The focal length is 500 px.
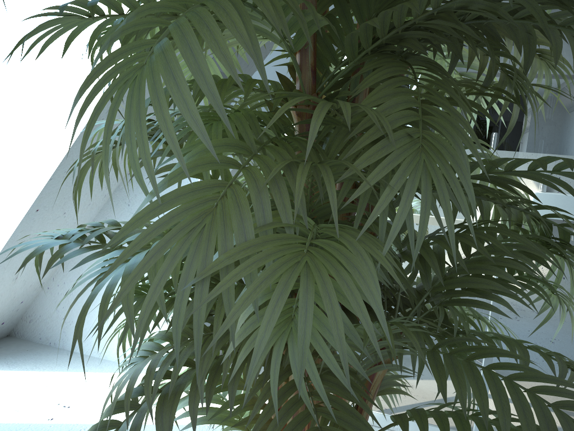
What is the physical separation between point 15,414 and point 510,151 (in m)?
2.02

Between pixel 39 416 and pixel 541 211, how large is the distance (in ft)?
7.55

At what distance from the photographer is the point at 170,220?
366 millimetres

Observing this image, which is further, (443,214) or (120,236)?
(443,214)

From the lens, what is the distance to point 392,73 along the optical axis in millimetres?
520

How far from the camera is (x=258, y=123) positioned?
0.48 metres

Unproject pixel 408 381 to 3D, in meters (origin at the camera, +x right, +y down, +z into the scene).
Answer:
(0.47, 0.63, 1.90)

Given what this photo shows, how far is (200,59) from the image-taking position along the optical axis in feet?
1.23

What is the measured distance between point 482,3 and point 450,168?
0.23 m

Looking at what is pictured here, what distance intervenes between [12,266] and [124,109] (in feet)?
2.72

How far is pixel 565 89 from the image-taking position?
2244 millimetres

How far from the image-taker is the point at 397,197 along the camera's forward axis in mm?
695

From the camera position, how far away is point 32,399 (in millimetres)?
1937

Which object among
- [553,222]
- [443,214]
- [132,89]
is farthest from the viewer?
[443,214]

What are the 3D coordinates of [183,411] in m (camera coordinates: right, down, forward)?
(-0.41, 0.77, 1.95)

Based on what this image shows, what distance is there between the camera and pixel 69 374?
7.13 ft

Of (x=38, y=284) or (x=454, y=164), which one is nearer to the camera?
(x=454, y=164)

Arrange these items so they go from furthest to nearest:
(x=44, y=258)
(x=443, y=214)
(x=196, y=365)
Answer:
(x=44, y=258)
(x=443, y=214)
(x=196, y=365)

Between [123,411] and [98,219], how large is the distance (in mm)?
1814

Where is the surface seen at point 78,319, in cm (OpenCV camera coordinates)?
(-19, 10, 46)

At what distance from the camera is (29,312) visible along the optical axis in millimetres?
2463

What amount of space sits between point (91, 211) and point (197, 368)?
2045 millimetres

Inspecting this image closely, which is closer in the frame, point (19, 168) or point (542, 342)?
point (19, 168)
